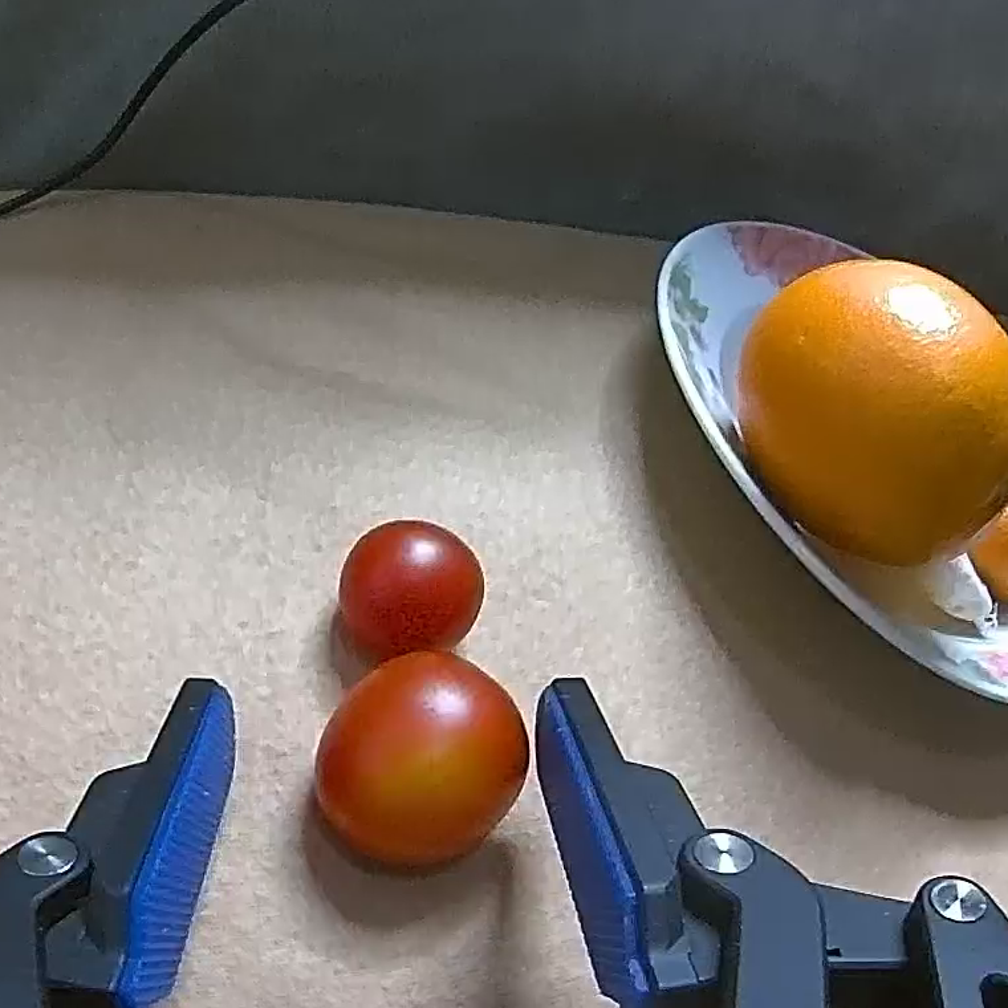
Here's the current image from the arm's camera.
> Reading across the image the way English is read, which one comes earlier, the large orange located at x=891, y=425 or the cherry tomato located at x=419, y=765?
the cherry tomato
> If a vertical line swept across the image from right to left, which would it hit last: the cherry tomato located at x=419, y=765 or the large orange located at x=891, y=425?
the cherry tomato
